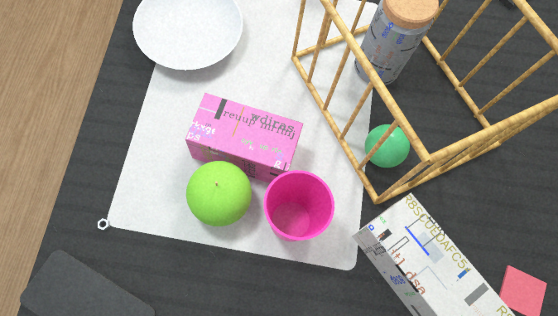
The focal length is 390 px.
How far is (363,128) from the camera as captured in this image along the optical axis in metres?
0.56

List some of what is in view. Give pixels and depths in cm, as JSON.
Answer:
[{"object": "tile", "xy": [522, 293], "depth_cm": 49.4}, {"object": "ball", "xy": [389, 148], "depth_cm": 49.4}, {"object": "box", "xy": [444, 289], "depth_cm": 42.4}, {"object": "bowl", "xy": [188, 24], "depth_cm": 59.6}]

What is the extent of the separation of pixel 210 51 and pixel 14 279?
972 millimetres

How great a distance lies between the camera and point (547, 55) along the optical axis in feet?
1.45

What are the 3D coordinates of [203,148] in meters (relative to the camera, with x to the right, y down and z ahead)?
(-0.093, -0.011, 0.476)

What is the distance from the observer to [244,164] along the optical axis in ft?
1.58

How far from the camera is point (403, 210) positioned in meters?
0.45

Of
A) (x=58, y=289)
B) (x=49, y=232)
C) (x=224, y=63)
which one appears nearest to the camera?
(x=58, y=289)

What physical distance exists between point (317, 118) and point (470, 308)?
29.7 centimetres

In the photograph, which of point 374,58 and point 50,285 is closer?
point 50,285

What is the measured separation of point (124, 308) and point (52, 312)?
82 mm

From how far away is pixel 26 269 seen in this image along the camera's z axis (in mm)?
1100

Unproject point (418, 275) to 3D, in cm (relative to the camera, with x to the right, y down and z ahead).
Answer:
(15.0, 12.6, 42.6)

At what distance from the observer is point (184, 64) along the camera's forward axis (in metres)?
0.56

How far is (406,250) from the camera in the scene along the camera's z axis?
0.43m

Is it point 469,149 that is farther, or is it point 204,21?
point 204,21

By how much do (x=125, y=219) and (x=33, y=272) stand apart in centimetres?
12.2

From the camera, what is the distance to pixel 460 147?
37.7cm
